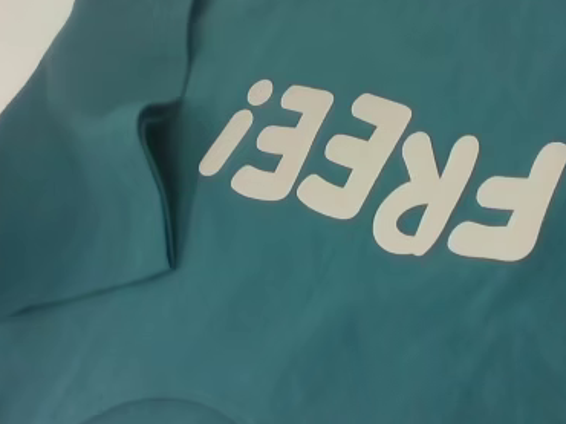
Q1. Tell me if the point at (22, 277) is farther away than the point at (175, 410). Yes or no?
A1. yes

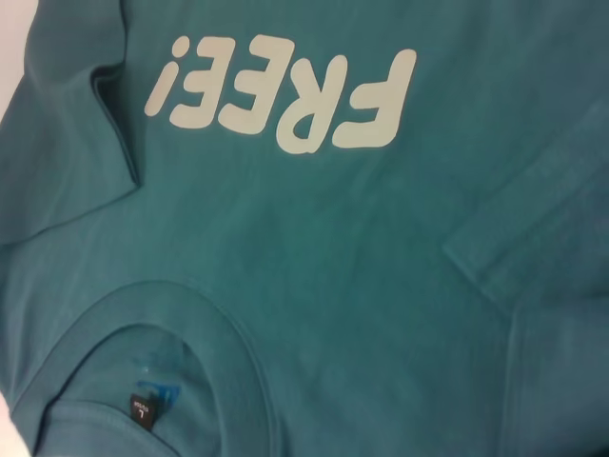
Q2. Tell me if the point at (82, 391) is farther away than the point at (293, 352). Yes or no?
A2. yes

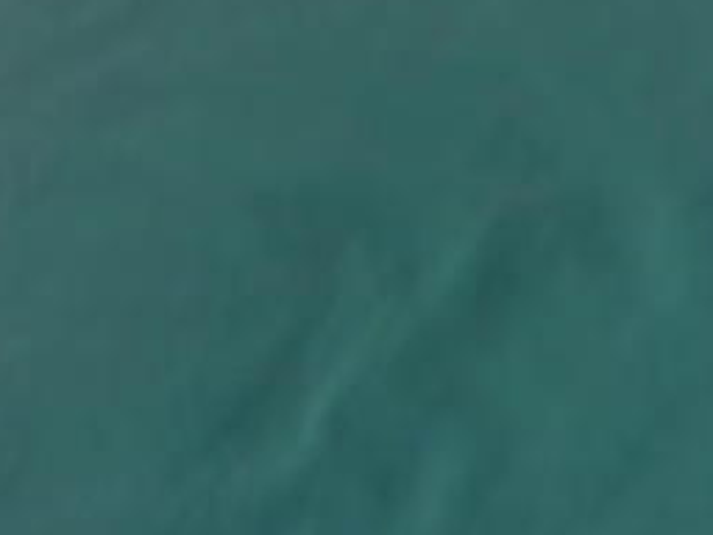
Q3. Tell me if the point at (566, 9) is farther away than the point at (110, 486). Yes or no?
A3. yes

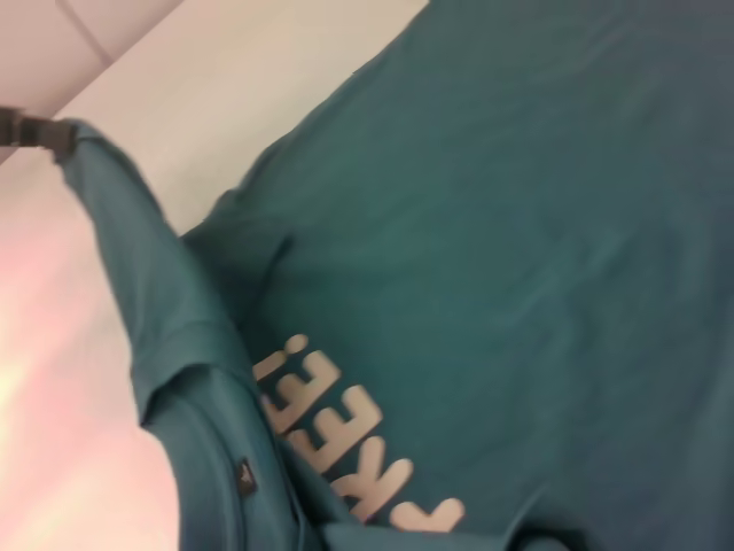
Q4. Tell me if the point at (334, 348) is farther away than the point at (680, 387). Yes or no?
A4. yes

